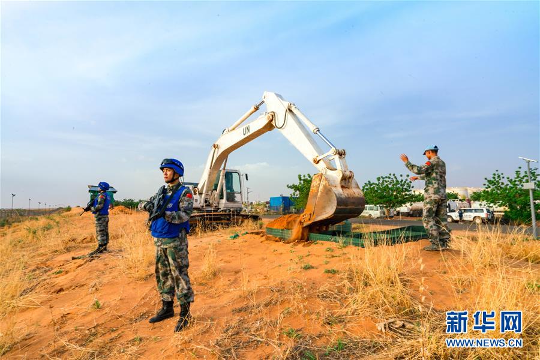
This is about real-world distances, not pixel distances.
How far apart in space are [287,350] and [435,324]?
150 cm

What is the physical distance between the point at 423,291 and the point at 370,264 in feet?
2.26

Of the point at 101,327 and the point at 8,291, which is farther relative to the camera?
the point at 8,291

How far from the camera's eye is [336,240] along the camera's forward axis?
275 inches

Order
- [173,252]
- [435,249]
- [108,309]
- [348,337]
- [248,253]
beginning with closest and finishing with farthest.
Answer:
1. [348,337]
2. [173,252]
3. [108,309]
4. [435,249]
5. [248,253]

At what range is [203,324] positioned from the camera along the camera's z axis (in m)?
3.48

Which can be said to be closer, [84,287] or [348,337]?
[348,337]

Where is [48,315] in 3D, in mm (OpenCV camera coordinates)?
(-3363, 2058, 4605)

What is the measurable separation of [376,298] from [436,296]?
0.89 meters

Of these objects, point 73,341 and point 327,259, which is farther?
point 327,259

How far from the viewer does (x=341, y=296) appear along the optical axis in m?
3.84

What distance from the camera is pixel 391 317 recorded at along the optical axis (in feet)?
10.8

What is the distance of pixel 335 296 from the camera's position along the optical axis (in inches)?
152

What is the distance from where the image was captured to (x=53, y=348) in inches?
136

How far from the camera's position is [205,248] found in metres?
8.09

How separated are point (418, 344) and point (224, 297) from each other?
8.93 ft

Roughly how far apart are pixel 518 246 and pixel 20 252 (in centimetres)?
1420

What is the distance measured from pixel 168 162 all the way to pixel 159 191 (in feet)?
1.25

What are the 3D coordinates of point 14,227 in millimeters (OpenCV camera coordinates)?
(-18067, 3325, 21375)

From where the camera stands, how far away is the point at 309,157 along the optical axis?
820 cm

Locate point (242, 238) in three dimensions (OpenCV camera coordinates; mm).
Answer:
(-854, 1790, 9266)

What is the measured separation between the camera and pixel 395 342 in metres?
2.83

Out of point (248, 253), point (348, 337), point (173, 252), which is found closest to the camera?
point (348, 337)
